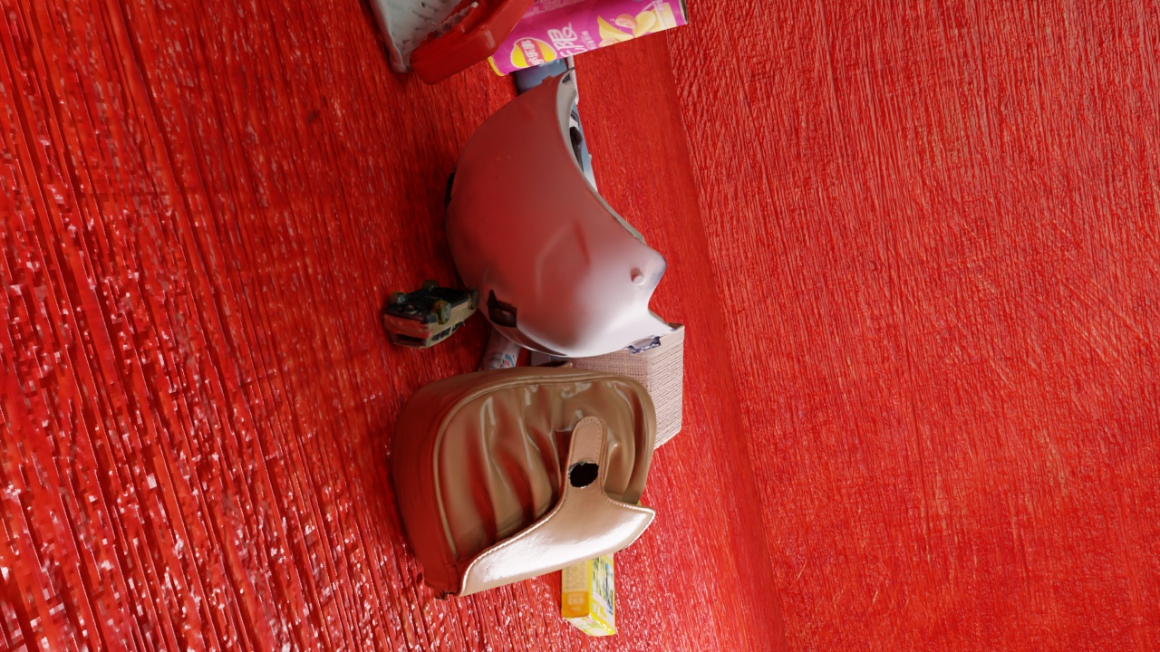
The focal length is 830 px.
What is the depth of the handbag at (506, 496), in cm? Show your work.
Edge pixels: (391, 464), (650, 464)
Real size ≈ 18.1 cm
Size in pixels = 650 - 391 = 259 px
Depth = focal length * real size / size in pixels = 830 * 18.1 / 259 = 58.0 cm
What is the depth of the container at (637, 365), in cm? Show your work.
Edge pixels: (655, 338), (655, 448)
Real size ≈ 10.7 cm
Size in pixels = 448 - 338 = 110 px
Depth = focal length * real size / size in pixels = 830 * 10.7 / 110 = 80.7 cm
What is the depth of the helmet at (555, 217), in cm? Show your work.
Edge pixels: (500, 107), (619, 350)
Real size ≈ 22.6 cm
Size in pixels = sqrt((619 - 500)^2 + (350 - 107)^2) = 271 px
Depth = focal length * real size / size in pixels = 830 * 22.6 / 271 = 69.2 cm
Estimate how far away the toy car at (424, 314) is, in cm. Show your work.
Edge pixels: (385, 329), (478, 296)
Real size ≈ 7.1 cm
Size in pixels = sqrt((478 - 385)^2 + (329 - 296)^2) = 99 px
Depth = focal length * real size / size in pixels = 830 * 7.1 / 99 = 59.5 cm
